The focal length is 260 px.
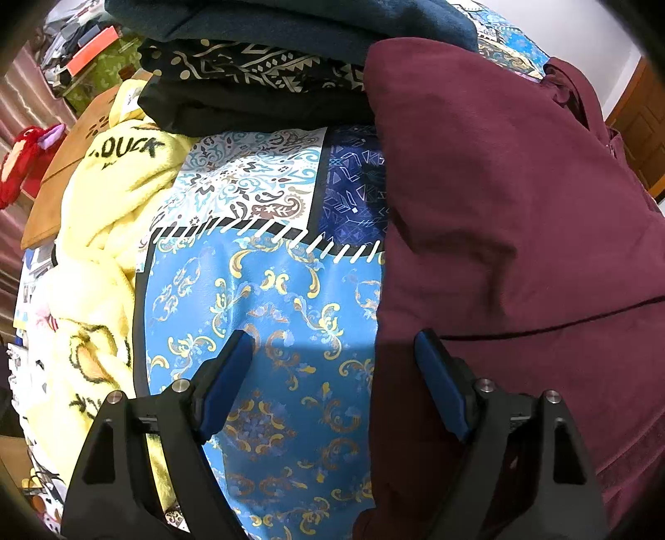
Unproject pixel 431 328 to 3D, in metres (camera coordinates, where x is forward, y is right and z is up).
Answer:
(0.105, 0.043, -0.026)

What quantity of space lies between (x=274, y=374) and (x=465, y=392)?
0.084m

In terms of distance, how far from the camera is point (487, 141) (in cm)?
8.1

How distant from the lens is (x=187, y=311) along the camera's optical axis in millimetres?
118

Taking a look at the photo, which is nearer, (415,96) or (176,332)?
(415,96)

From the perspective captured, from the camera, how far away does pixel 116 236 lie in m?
0.133

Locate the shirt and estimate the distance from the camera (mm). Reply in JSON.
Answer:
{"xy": [520, 208], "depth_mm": 82}

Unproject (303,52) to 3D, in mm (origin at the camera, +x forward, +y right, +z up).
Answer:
(121, -19, 141)

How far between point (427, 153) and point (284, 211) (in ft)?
0.270

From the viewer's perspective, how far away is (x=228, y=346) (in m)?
0.093

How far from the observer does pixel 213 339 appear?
115 mm

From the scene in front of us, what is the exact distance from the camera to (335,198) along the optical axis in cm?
15.2

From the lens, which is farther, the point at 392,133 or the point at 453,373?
the point at 392,133

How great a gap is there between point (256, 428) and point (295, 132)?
0.696 feet

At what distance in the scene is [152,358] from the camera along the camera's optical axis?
0.372 feet

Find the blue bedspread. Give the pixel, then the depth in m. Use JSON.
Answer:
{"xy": [270, 312], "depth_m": 0.121}

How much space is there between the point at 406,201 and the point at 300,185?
7.1cm

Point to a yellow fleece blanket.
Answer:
(96, 249)

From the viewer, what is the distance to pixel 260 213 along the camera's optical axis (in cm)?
13.6
